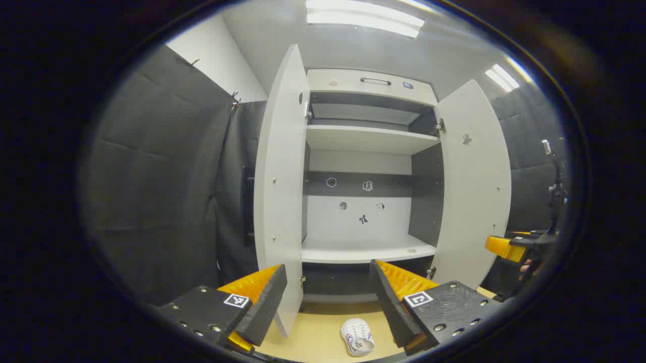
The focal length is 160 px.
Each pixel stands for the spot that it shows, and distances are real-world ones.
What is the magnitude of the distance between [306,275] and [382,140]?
695 mm

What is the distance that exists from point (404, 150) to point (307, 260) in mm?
611

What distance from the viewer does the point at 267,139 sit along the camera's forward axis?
0.675 feet

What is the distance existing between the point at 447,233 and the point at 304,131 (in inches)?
22.49

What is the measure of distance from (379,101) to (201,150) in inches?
37.78

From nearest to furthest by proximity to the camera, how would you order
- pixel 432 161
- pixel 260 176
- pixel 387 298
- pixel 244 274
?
pixel 387 298
pixel 260 176
pixel 432 161
pixel 244 274

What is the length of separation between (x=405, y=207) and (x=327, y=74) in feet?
2.403

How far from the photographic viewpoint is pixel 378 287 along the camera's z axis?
0.100 m

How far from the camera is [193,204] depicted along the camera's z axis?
25.97 inches

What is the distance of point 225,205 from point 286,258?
56.6cm

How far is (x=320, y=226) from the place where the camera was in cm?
64.9

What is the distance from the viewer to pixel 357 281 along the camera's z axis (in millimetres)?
538

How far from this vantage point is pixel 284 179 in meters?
0.287

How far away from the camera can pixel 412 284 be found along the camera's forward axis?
8.2cm

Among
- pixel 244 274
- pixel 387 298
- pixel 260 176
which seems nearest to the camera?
pixel 387 298

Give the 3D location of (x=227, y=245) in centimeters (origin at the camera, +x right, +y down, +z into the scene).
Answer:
(-48.3, 36.2, 65.5)

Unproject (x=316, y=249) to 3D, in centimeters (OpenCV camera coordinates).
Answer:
(-2.3, 25.4, 49.7)

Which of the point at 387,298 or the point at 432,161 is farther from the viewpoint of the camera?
the point at 432,161

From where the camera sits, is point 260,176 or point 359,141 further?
point 359,141

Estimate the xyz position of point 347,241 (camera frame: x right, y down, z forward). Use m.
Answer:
(0.097, 0.267, 0.601)

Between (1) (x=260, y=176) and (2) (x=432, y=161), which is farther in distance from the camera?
(2) (x=432, y=161)

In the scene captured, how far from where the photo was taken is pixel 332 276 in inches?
23.14

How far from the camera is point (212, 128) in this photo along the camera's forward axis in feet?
2.438
